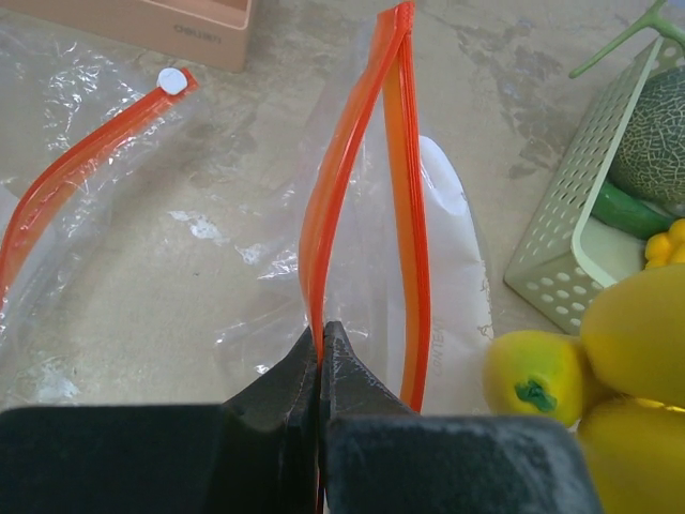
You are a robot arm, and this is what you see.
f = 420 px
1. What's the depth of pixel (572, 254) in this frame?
The camera is separated from pixel (572, 254) by 0.252 meters.
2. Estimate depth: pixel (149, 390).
In camera coordinates, pixel (149, 390) has a depth of 0.237 meters.
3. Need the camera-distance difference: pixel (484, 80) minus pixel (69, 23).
How much farther pixel (484, 80) is than pixel (69, 23) from the camera: 0.111 meters.
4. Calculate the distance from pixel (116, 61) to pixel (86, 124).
The straight-line distance between pixel (116, 61) and pixel (86, 124) is 0.056 meters.
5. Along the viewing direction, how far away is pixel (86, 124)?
In this image, the depth of pixel (86, 124) is roughly 0.270 meters.
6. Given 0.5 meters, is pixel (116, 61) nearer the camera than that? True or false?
true
